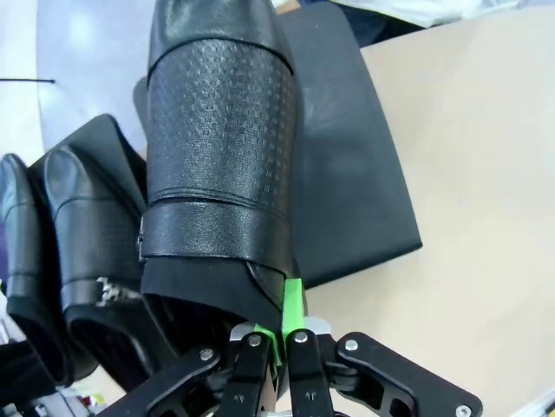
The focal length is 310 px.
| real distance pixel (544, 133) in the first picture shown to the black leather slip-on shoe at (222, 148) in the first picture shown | 44.6 centimetres |
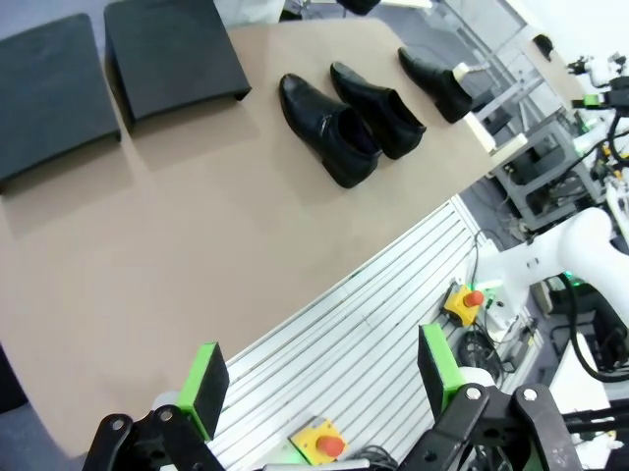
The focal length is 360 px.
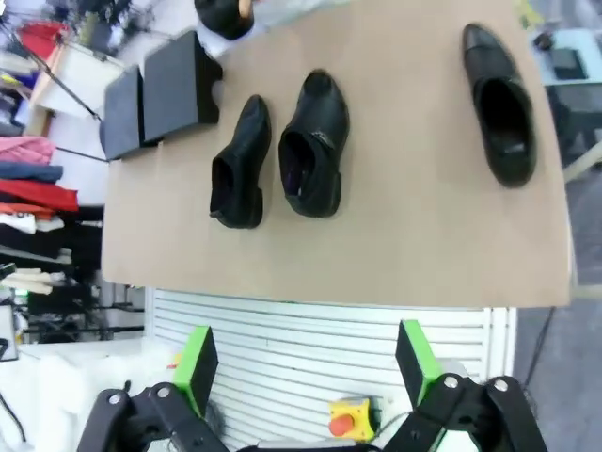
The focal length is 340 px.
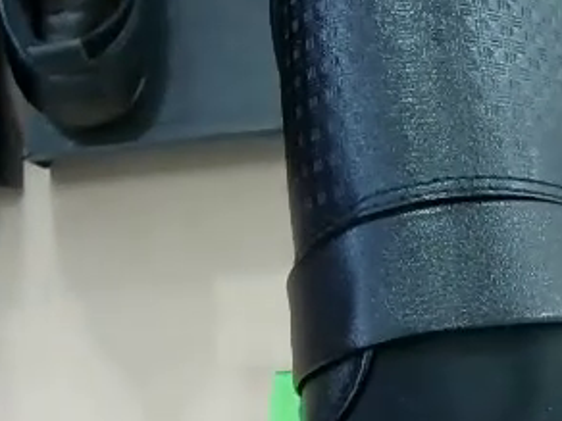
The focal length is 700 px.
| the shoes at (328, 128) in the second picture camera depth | 60.8 centimetres |
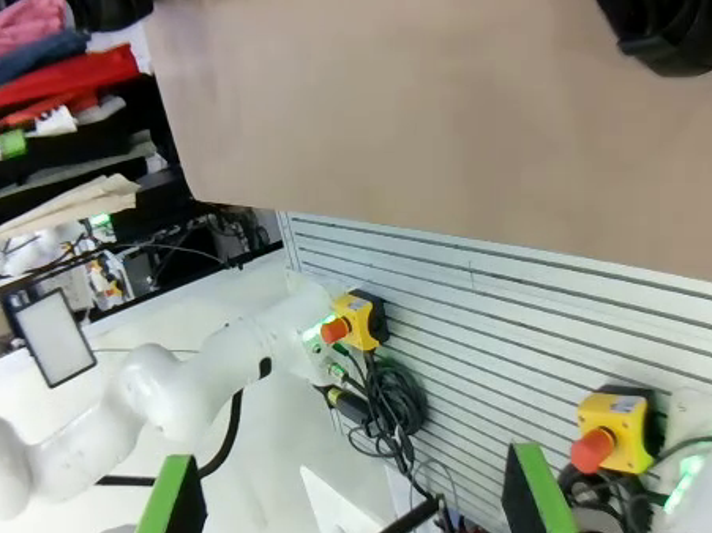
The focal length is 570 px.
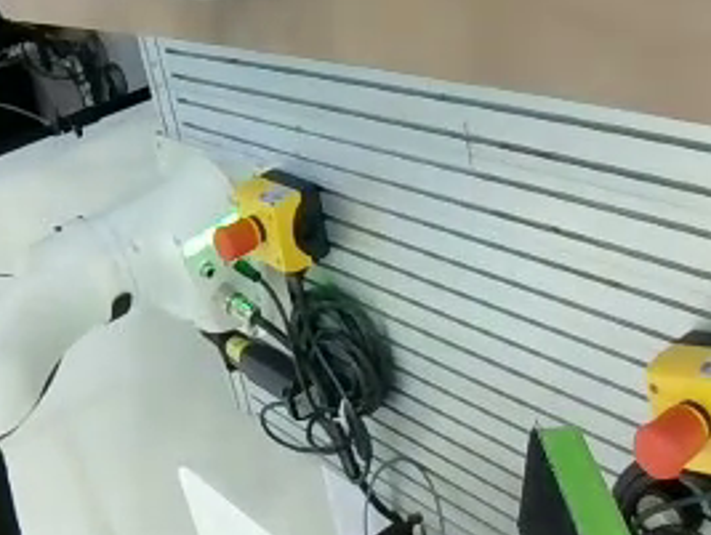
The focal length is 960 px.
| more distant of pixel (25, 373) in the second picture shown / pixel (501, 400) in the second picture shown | Pixel (25, 373) in the second picture shown |
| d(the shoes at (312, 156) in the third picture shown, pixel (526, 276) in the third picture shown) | 35.9 centimetres |
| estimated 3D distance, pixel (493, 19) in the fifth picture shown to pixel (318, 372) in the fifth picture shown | 77.9 centimetres |
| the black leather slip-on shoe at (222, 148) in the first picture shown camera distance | 11.6 centimetres |
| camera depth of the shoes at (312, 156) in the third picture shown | 51.4 centimetres |
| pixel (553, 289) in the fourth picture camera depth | 9.9 centimetres |
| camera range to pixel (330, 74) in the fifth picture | 59.3 centimetres |
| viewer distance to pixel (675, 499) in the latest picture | 70.0 centimetres |
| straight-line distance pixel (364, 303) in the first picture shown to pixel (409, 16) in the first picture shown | 39.1 centimetres |
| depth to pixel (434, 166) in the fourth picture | 10.5 centimetres |
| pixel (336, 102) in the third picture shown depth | 55.0 centimetres |
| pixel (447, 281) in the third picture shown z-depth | 45.7 centimetres |
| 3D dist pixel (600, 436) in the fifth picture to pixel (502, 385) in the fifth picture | 23.2 centimetres |
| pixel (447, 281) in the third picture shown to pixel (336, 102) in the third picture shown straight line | 33.9 centimetres |
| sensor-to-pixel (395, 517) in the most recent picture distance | 109.9 centimetres |
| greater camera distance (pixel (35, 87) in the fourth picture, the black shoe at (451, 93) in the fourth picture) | Pixel (35, 87) in the fourth picture |
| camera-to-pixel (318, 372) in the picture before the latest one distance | 105.5 centimetres |
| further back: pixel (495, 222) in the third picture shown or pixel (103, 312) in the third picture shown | Pixel (103, 312) in the third picture shown |
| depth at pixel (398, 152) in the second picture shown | 73.8 centimetres |
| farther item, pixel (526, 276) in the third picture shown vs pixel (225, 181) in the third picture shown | Pixel (225, 181) in the third picture shown |
